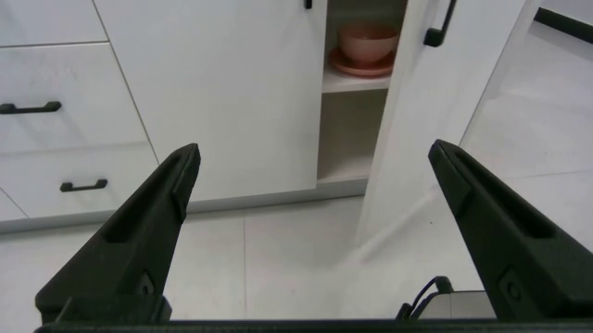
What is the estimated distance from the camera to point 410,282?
2.465 feet

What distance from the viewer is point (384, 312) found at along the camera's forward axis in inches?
27.46

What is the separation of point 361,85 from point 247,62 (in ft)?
0.848

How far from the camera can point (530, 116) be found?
1346 mm

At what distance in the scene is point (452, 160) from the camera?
114 millimetres

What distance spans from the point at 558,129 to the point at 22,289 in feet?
6.326

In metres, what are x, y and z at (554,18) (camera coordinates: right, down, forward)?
(1.708, -1.010, 1.993)

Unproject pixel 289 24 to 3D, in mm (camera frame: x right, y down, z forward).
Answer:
(-12, -274, 566)

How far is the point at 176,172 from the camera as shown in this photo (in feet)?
0.363

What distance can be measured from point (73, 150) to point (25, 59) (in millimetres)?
198

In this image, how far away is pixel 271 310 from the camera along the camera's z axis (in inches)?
27.58

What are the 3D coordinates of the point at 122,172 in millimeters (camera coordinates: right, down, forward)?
(-409, 4, 715)

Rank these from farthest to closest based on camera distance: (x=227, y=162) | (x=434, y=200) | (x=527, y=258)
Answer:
(x=434, y=200) → (x=227, y=162) → (x=527, y=258)

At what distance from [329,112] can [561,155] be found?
3.056 feet

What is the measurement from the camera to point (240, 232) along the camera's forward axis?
2.785 ft

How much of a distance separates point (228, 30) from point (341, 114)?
571 mm

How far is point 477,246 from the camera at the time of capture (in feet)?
0.322

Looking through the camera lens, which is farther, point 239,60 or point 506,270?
point 239,60

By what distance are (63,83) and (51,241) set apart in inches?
19.84

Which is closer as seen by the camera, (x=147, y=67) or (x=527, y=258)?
(x=527, y=258)

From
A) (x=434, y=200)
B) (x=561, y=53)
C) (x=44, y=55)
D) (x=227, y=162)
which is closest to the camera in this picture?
(x=44, y=55)

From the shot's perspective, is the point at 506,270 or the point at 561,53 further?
the point at 561,53

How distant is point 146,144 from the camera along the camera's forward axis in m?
0.675
